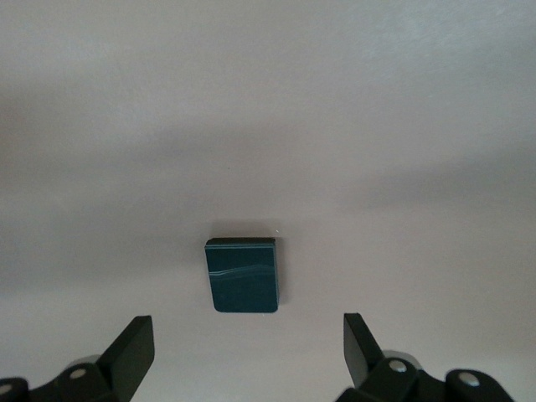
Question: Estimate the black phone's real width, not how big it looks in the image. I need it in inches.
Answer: 2.8 inches

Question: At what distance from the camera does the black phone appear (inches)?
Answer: 13.0 inches

